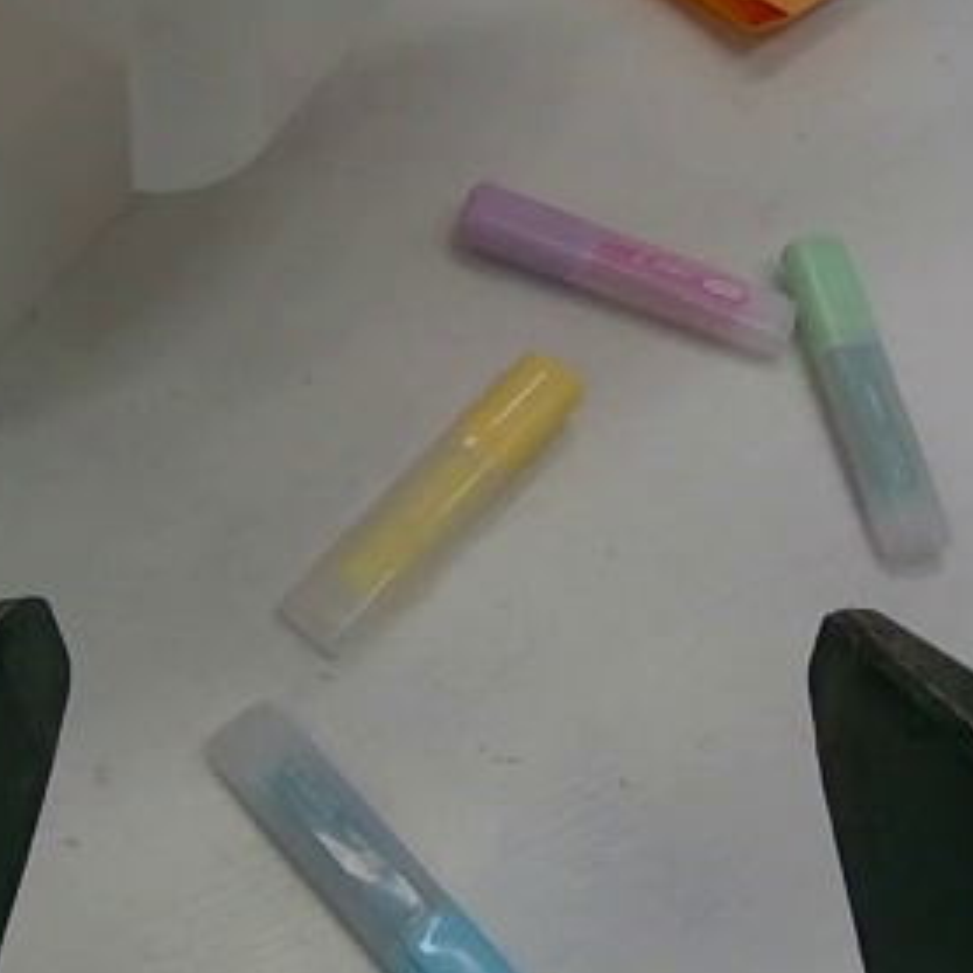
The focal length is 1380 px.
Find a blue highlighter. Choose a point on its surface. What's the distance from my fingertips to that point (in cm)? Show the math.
Where the fingertips would meet: at (431, 637), depth ≈ 14.9 cm
Blue highlighter: at (425, 943), depth ≈ 34.6 cm
Forward = object depth - fingertip depth = 34.6 - 14.9 = 19.7 cm
Right of the fingertips ≈ -0.9 cm
Down from the fingertips ≈ 9.9 cm
Straight-line distance = √(forward² + right² + down²) = √(19.7² + (-0.9)² + 9.9²) = 22.1 cm
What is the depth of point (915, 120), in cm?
53.3
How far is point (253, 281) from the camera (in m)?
0.45
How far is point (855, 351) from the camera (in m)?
0.46
